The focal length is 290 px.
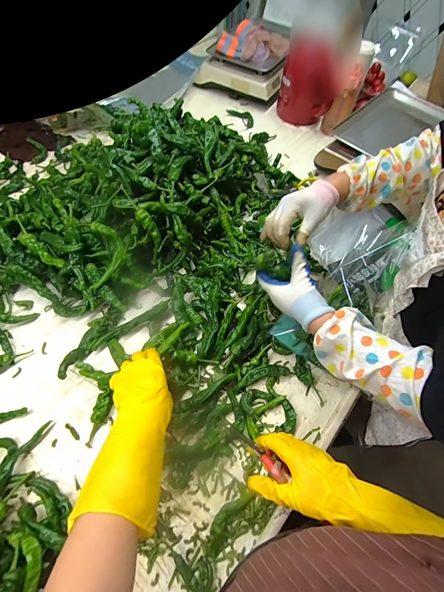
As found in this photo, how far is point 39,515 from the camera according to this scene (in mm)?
447

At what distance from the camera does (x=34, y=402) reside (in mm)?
527

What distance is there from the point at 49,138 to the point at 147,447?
94.8 centimetres

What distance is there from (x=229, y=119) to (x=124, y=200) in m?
0.647

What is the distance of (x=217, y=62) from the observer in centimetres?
100.6

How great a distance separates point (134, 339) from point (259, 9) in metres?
1.474

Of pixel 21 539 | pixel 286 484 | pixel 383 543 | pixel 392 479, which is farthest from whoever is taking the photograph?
pixel 392 479

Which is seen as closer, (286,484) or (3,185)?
(286,484)

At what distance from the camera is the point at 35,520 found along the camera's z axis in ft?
1.416

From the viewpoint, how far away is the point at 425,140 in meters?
0.508

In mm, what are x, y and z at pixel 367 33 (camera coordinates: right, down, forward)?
(560, -1006, 1119)

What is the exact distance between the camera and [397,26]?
41.20 inches

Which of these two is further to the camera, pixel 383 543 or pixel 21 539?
pixel 21 539

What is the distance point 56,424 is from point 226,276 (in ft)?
1.361

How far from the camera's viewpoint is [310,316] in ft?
1.484

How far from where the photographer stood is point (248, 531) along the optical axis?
448 millimetres

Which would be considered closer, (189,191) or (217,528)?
(217,528)

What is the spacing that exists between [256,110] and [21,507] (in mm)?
1218

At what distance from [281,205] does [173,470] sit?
483 mm

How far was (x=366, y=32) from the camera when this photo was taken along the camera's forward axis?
3.670ft

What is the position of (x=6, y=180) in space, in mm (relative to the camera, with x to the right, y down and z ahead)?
(-580, -310, 785)

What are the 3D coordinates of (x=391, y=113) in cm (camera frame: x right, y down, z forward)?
(49.5, -53.3, 85.2)

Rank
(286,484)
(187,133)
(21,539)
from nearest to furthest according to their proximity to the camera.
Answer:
(286,484), (21,539), (187,133)
